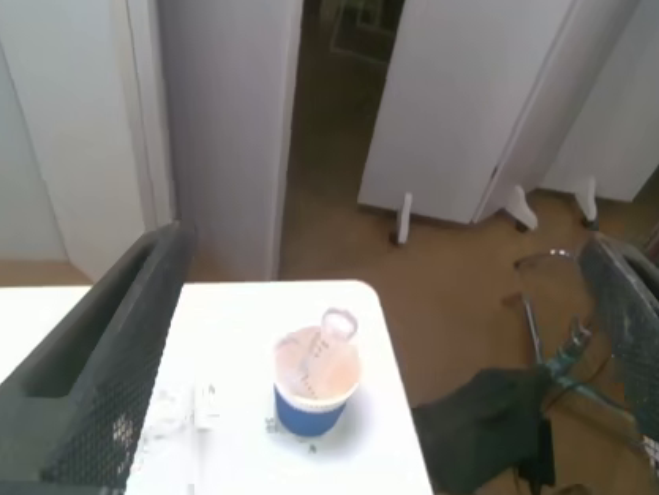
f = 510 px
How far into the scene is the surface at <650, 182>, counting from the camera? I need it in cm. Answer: Around 209.9 centimetres.
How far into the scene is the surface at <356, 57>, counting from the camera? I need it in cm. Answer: Around 252.7 centimetres.
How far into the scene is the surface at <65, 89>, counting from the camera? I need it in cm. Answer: Around 98.9 centimetres.
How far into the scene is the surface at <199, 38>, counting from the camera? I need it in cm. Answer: Around 102.9 centimetres.
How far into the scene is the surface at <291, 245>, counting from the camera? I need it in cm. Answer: Around 162.5 centimetres.
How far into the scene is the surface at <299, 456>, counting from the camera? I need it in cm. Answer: Around 45.0 centimetres.
